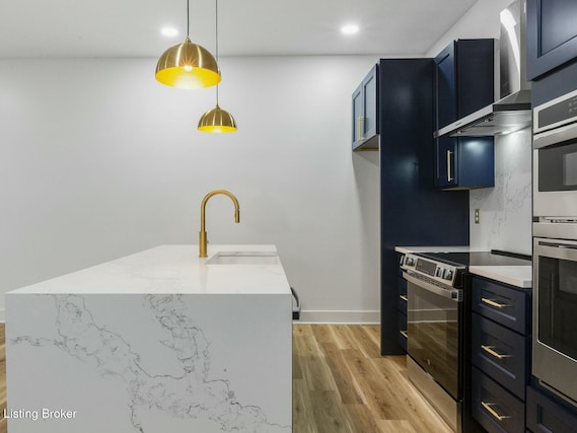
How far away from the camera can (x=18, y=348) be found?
125 centimetres

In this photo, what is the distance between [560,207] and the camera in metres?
1.41

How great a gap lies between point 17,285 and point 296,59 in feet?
12.5

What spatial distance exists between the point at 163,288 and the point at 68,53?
370 cm

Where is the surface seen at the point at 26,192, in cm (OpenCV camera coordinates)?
(-276, -26, 411)

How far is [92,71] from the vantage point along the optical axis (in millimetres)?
4093

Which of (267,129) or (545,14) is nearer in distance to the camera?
(545,14)

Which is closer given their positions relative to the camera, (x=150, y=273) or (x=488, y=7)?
(x=150, y=273)

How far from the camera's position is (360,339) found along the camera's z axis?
3602mm

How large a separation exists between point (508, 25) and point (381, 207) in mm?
1450

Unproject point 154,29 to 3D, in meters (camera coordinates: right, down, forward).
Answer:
(-1.19, -1.66, 3.46)

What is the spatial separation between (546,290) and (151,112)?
379 centimetres

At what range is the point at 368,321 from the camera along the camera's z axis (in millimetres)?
4093

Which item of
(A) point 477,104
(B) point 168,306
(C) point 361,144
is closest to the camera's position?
(B) point 168,306

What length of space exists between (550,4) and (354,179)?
2633mm

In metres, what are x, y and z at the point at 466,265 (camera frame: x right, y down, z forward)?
(0.97, 0.26, 2.12)

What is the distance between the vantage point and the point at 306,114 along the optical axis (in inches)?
160

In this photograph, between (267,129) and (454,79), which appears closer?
(454,79)

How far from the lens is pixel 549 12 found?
4.93 feet

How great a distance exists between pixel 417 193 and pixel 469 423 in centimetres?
168

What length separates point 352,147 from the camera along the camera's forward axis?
159 inches

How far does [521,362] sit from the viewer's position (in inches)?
64.9

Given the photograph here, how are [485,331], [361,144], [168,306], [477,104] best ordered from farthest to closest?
[361,144], [477,104], [485,331], [168,306]
